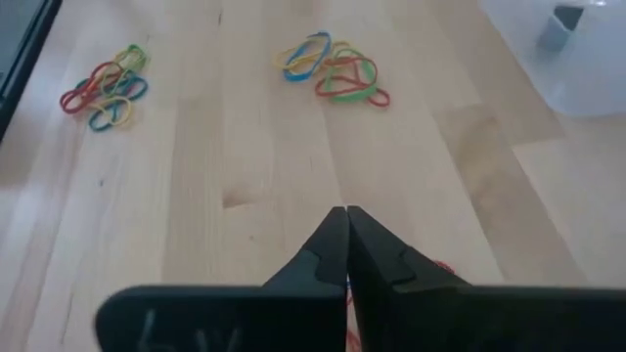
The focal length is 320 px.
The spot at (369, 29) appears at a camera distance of 14 in.
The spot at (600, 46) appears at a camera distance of 12 in.
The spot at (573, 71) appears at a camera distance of 11 in.
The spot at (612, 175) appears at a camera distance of 9 in.
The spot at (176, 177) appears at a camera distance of 11 in.
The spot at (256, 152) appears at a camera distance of 11 in.
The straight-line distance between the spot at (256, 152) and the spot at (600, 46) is 13 in.
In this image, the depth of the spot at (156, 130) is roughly 12 in.
